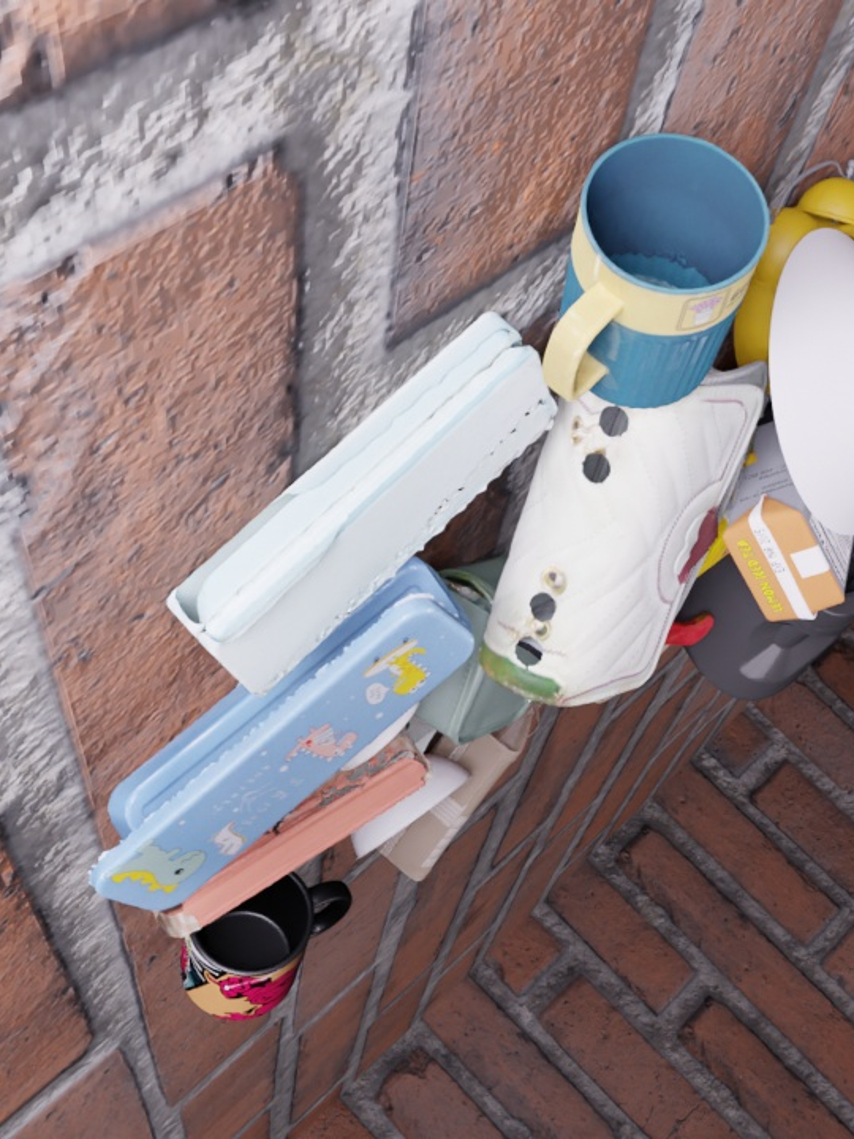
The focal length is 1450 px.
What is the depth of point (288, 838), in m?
0.853
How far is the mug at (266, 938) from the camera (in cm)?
100.4
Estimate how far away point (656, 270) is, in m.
0.618
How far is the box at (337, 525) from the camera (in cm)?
65.7
